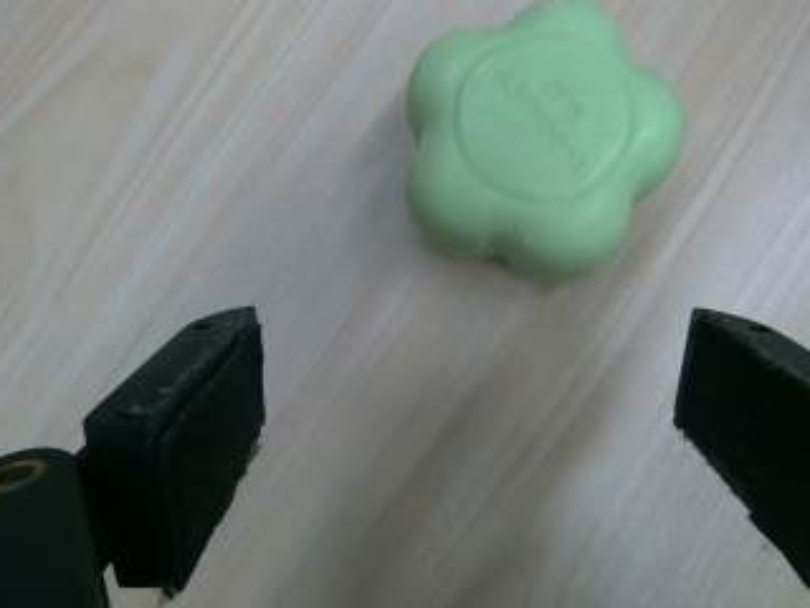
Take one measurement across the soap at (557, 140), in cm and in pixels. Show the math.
Physical size ~ 5.9 cm
Edge pixels: (416, 140), (682, 140)
Size in the image = 682 - 416 = 266 px
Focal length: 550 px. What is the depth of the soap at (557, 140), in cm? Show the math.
Depth = focal length * physical size / size in the image = 550 * 5.9 / 266 = 12.2 cm
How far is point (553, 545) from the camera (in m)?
0.142
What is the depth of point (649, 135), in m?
0.119
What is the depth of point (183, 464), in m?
0.069
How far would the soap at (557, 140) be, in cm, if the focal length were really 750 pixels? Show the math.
Depth = focal length * physical size / size in the image = 750 * 5.9 / 266 = 16.6 cm
